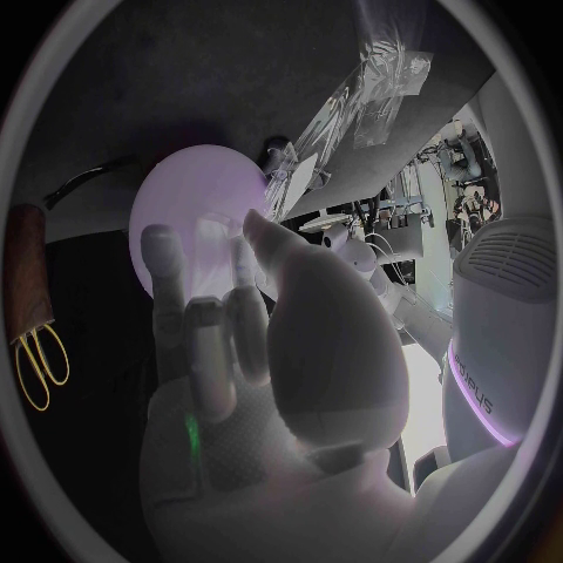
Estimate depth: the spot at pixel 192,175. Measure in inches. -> 4.3
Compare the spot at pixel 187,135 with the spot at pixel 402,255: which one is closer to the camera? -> spot at pixel 187,135
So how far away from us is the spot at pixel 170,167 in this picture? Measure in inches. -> 4.2
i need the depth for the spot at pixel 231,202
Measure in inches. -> 4.7
